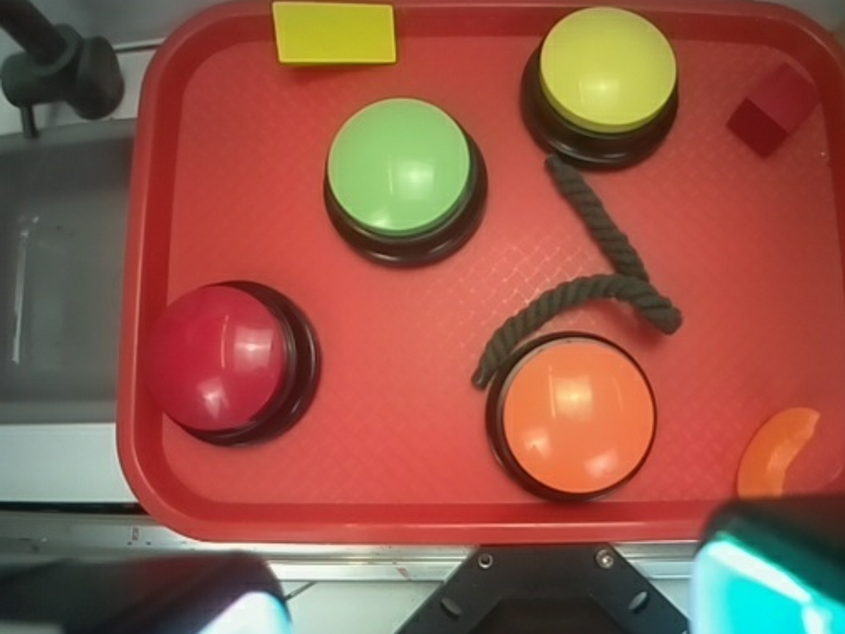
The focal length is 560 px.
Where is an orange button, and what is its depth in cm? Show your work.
Position in the image: (572, 413)
Edge pixels: (487, 416), (656, 416)
Size in the image = 656 − 487 = 169 px
True size ≈ 8.1 cm
Depth = focal length × true size ÷ size in the image = 560 × 8.1 ÷ 169 = 26.8 cm
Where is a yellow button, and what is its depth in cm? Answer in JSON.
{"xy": [607, 72], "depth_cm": 27.3}
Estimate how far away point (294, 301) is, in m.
0.295
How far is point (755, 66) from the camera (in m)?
0.312
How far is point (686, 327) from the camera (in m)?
0.299
